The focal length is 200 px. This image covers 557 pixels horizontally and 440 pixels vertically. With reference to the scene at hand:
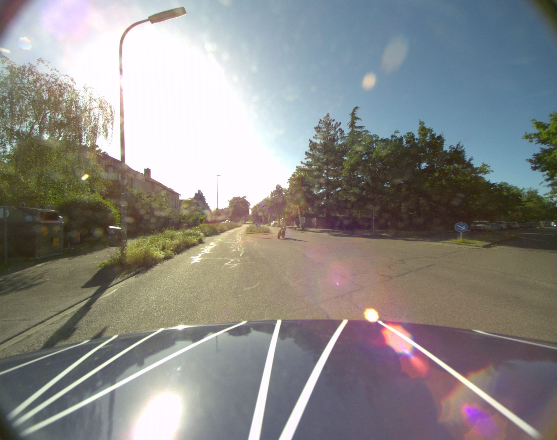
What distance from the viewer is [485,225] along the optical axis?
3011 centimetres

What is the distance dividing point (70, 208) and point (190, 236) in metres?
6.23

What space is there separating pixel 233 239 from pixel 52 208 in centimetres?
1026

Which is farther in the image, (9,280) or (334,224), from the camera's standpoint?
(334,224)

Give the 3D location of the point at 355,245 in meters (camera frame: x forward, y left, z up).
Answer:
(12.96, -5.01, -1.53)

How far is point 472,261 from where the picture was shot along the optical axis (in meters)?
8.05

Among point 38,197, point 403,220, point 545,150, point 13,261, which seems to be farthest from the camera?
point 403,220

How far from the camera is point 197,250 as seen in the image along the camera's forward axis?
10.9 metres

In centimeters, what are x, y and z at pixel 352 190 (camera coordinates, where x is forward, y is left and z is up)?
(2433, -907, 391)

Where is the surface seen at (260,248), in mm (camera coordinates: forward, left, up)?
(11122, 1070, -1523)

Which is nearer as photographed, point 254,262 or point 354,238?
point 254,262

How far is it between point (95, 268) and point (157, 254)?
7.03ft

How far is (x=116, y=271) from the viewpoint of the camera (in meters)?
5.94

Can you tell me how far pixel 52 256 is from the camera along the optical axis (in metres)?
6.99

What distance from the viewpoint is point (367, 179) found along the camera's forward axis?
68.0ft

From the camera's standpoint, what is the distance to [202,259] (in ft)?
28.0

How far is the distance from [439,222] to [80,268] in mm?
36985

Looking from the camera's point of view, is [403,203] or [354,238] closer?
[354,238]

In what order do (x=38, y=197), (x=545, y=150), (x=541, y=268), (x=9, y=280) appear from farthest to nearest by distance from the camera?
(x=545, y=150)
(x=38, y=197)
(x=541, y=268)
(x=9, y=280)

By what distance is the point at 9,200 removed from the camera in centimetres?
819

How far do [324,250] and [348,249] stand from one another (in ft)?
5.19

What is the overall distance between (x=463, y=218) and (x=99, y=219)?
49.7 meters

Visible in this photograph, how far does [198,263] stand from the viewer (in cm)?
769
